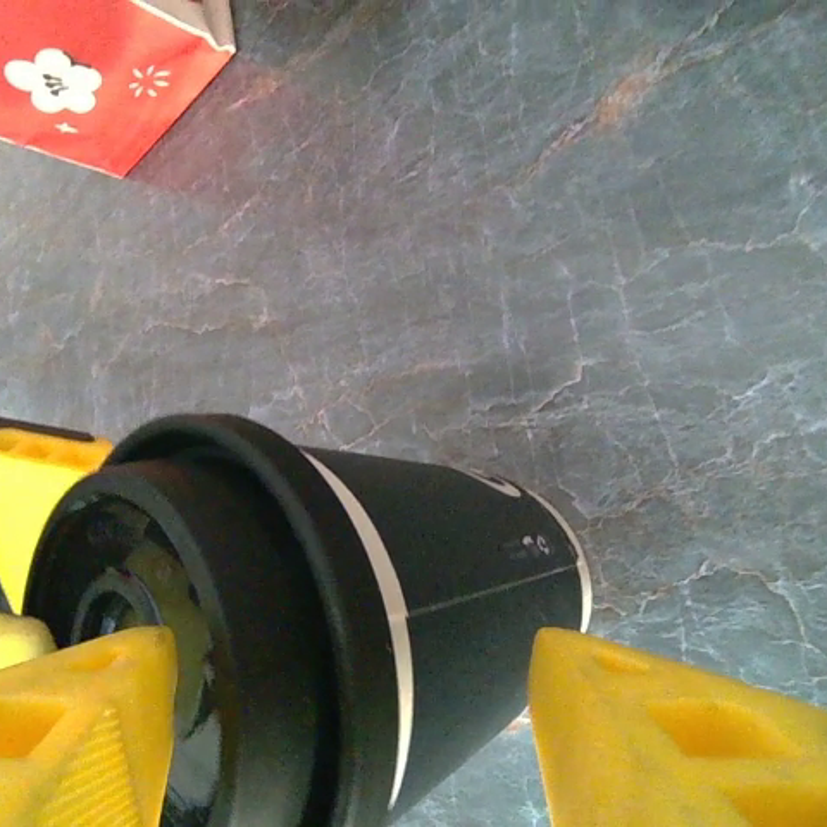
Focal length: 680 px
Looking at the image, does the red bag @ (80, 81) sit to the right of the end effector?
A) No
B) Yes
A)

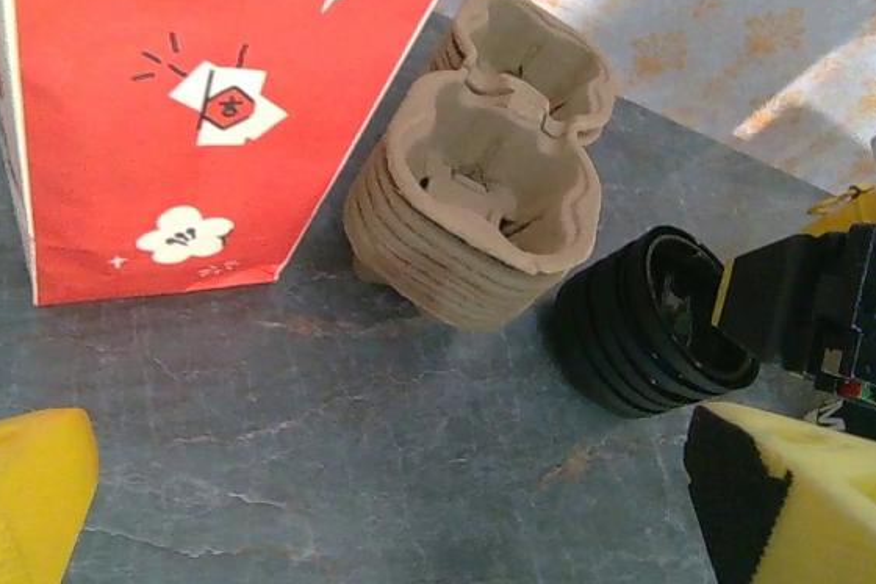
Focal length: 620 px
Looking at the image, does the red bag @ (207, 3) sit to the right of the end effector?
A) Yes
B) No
B)

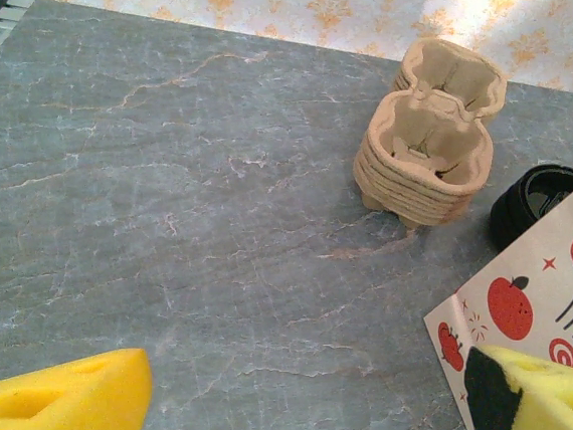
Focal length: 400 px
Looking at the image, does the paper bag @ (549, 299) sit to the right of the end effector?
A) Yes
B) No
A)

